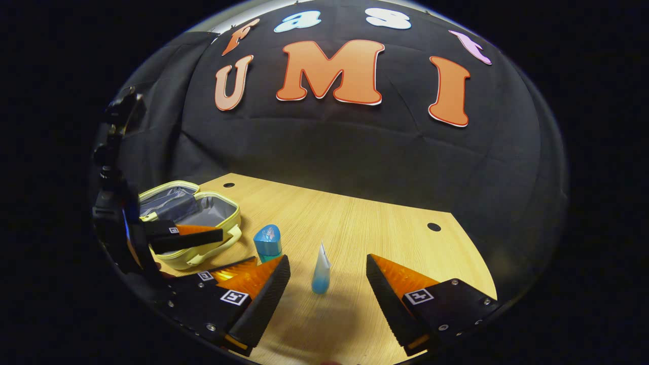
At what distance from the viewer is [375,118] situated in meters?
0.451

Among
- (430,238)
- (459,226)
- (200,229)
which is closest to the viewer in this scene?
(200,229)

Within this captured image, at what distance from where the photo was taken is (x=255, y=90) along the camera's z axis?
48.8cm

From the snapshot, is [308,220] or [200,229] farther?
[308,220]

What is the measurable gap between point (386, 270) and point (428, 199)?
55.7 cm

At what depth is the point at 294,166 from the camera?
0.627 meters

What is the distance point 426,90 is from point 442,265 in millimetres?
570

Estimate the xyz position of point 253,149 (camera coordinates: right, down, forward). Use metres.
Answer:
(-0.316, -0.186, 0.628)

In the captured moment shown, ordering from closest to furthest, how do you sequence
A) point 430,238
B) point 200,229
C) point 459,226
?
point 200,229
point 430,238
point 459,226

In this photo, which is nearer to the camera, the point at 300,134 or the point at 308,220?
the point at 308,220

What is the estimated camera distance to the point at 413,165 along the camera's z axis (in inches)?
19.60

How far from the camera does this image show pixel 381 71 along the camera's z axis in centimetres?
35.9

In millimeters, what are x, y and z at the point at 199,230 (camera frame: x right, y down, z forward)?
(-179, 67, 168)

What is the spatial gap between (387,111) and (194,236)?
56.7 centimetres

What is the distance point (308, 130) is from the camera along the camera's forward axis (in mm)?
530

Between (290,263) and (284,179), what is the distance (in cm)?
44.1

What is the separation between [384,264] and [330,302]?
0.189 m

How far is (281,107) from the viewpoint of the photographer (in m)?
0.505

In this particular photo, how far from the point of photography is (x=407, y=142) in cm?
46.2

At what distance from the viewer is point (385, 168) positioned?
53.5 centimetres

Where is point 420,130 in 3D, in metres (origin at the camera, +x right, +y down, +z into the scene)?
(0.290, -0.205, 0.428)

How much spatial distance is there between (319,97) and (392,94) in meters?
0.233

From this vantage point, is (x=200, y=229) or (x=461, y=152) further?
(x=461, y=152)
